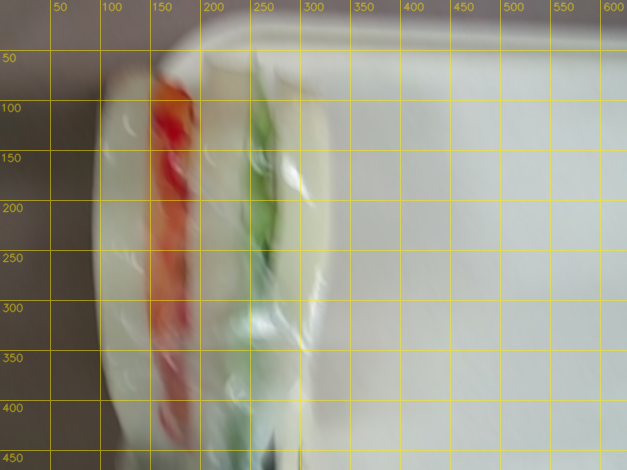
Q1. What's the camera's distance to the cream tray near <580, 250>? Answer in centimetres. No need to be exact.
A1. Maybe 22 cm.

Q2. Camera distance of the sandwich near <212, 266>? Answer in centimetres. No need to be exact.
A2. Roughly 12 cm.

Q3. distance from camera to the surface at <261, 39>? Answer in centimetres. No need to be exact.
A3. Approximately 19 cm.

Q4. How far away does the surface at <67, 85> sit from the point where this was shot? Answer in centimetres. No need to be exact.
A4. 20 cm or so.

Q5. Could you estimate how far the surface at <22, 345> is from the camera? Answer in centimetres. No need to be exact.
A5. Maybe 22 cm.

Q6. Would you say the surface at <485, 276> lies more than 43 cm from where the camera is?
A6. nope

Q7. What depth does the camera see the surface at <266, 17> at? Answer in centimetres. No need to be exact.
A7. Somewhere near 20 cm.

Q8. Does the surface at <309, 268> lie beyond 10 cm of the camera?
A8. yep

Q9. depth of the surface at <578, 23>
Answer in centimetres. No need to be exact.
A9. Close to 20 cm.

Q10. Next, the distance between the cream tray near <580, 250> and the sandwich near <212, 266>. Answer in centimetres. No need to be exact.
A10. I get 14 cm.

